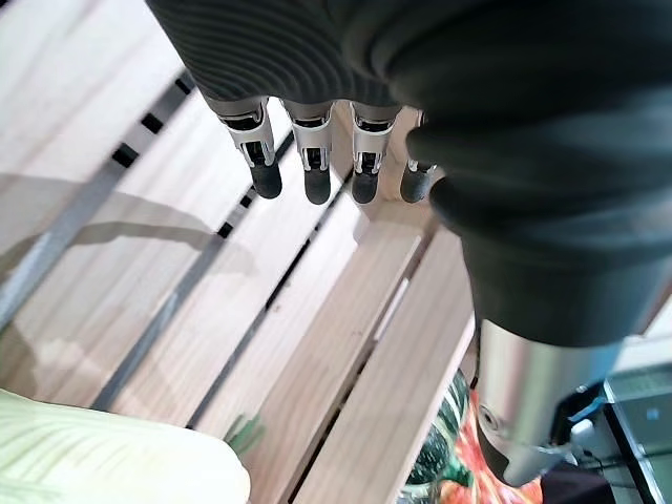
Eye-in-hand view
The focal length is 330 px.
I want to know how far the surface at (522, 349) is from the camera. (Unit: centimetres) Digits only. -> 7
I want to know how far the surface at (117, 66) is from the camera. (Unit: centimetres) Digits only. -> 17
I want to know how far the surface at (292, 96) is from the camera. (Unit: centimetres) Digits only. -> 9
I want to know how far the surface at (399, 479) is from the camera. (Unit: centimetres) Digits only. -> 26
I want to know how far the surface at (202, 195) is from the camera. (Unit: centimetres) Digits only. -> 22
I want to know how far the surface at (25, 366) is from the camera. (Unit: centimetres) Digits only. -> 18
